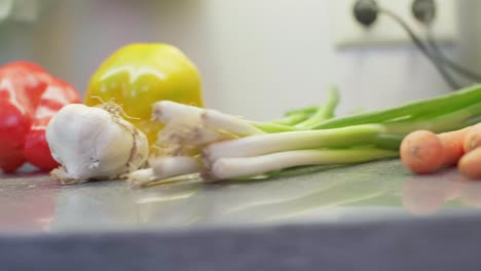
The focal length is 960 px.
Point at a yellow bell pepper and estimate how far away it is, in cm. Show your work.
Position in the image: (145, 82)
Endpoints: (88, 87), (199, 77)
Size in pixels = √((199 − 88)² + (87 − 77)²) = 111 px
Actual size ≈ 7.7 cm
Distance from the camera = focal length × actual size ÷ size in pixels = 960 × 7.7 ÷ 111 = 66.6 cm
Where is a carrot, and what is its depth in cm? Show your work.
Position in the image: (432, 150)
Endpoints: (401, 156), (463, 144)
Size in pixels = √((463 − 401)² + (156 − 144)²) = 63 px
Actual size ≈ 3.3 cm
Distance from the camera = focal length × actual size ÷ size in pixels = 960 × 3.3 ÷ 63 = 50.3 cm
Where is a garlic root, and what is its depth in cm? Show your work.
Position in the image: (95, 144)
Endpoints: (46, 138), (148, 150)
Size in pixels = √((148 − 46)² + (150 − 138)²) = 103 px
Actual size ≈ 6.0 cm
Distance from the camera = focal length × actual size ÷ size in pixels = 960 × 6.0 ÷ 103 = 55.9 cm
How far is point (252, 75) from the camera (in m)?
0.894
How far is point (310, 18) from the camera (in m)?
0.884
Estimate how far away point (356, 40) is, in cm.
86.1
